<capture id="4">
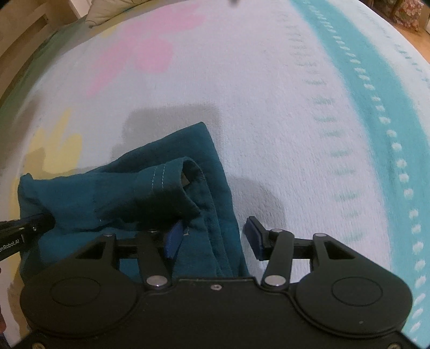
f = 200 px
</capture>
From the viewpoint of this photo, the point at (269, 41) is 204 millimetres away.
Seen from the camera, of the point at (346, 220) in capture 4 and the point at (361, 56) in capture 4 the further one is the point at (361, 56) in capture 4.
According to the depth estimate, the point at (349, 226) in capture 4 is 127 millimetres from the camera.
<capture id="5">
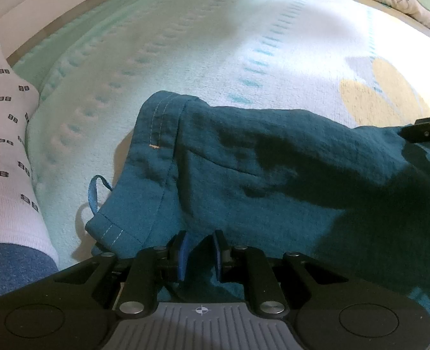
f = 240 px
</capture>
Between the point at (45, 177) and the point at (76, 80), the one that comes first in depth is the point at (45, 177).
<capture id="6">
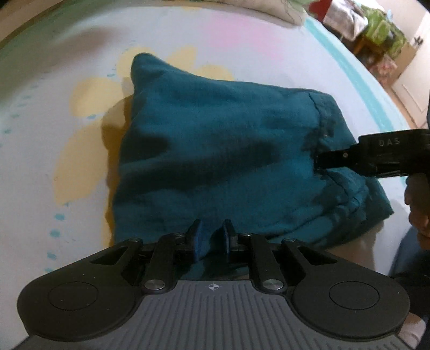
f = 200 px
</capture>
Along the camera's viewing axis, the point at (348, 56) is 449 millimetres out.
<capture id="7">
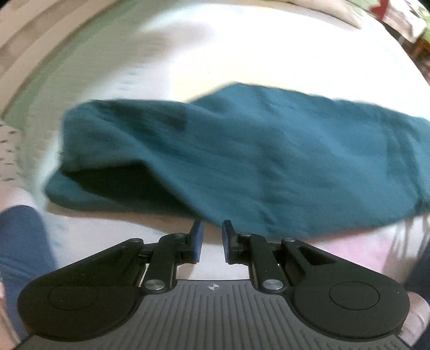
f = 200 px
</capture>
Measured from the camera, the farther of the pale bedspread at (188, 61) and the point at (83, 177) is the pale bedspread at (188, 61).
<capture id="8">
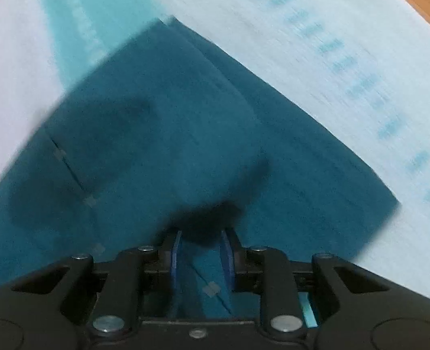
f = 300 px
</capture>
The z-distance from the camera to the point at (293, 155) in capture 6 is 182 millimetres.
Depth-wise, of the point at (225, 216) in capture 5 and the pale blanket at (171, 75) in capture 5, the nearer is the point at (225, 216) in capture 5.
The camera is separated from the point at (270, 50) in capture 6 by 332 millimetres.
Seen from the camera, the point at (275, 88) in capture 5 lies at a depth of 233 millimetres.
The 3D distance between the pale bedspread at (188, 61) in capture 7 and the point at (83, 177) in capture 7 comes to 267 millimetres.
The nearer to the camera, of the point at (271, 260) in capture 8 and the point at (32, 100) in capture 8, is the point at (271, 260) in capture 8.
